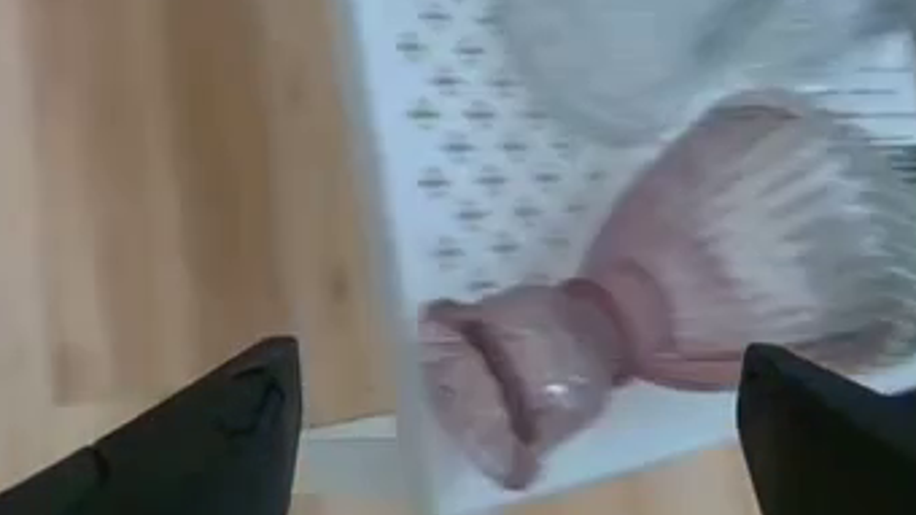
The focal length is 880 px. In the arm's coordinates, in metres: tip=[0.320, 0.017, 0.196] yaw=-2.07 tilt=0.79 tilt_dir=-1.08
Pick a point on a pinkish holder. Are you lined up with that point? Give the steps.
Pinkish holder: at (736, 265)
Where the gripper would land, going straight down: (163, 436)
Offset right in the image ≈ 0.063 m
Offset up in the image ≈ 0.026 m
Image right, in the arm's axes = (cos(yaw), sin(yaw)) = (cos(-2.07), sin(-2.07)) = (-0.479, -0.878)
Image up, in the arm's axes = (-sin(yaw), cos(yaw)) = (0.878, -0.479)
Move = offset right * image right + offset up * image up = 0.063 * (-0.479, -0.878) + 0.026 * (0.878, -0.479) = (-0.007, -0.068) m
New position = tip + move = (0.320, 0.017) + (-0.007, -0.068) = (0.313, -0.051) m
Distance to move = sqrt((-0.007)^2 + (-0.068)^2) = 0.068 m
Lined up (within 0.02 m)? 0.068 >= 0.02, so no
